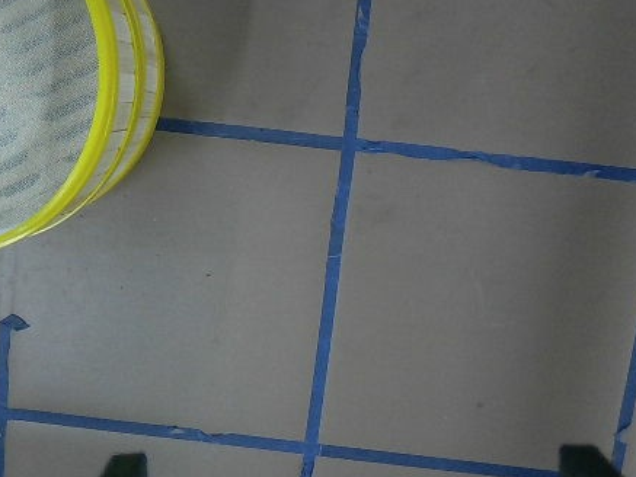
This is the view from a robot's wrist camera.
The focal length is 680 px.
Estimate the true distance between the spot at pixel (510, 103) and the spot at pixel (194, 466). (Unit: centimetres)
About 36.4 cm.
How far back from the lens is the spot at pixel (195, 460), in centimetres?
The spot at pixel (195, 460) sits about 53.2 cm away.
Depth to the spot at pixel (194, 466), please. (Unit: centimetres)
53.3 cm.
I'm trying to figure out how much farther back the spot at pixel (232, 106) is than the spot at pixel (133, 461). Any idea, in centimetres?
Something like 34.7 cm.
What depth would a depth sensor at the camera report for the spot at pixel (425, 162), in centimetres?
Roughly 49.4 cm from the viewpoint.
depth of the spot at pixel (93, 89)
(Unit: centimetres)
The depth is 39.7 cm.
